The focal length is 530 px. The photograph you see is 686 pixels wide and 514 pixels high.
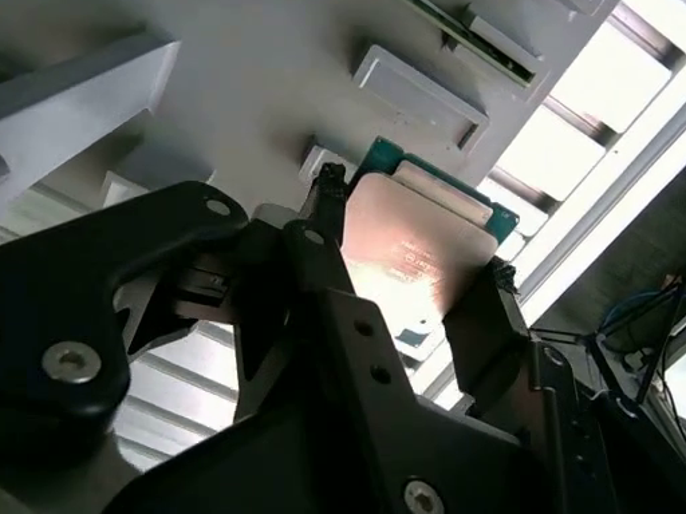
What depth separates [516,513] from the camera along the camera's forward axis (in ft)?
0.238

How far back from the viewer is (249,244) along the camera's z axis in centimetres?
10.7

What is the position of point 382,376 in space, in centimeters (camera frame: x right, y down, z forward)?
(0.6, 1.8, 8.0)

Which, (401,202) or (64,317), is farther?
(401,202)

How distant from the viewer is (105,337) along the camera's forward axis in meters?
0.069

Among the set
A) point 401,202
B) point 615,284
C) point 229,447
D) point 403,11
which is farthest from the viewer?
point 615,284

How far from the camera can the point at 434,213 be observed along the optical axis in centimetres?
13.7

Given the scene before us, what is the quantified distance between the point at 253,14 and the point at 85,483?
19.8 cm

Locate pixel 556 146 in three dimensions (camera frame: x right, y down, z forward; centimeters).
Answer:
(9.8, -5.1, 24.1)

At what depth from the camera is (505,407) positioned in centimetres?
10.8

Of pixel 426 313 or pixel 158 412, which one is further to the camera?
pixel 158 412

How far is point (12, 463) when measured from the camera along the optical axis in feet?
0.193

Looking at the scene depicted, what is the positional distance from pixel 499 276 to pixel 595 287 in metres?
1.253

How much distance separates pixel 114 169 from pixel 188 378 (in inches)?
6.23

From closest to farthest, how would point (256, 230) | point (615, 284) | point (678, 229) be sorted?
1. point (256, 230)
2. point (678, 229)
3. point (615, 284)

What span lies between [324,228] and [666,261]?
1329 millimetres

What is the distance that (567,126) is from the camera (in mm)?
236

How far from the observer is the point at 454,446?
3.12 inches

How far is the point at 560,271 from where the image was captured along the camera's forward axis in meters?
0.274

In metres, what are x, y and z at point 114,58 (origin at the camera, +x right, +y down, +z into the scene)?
(-0.076, -0.066, 0.182)

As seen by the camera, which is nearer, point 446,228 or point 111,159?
point 446,228

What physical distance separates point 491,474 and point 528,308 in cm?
22.4

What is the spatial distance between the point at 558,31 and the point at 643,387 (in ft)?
3.189
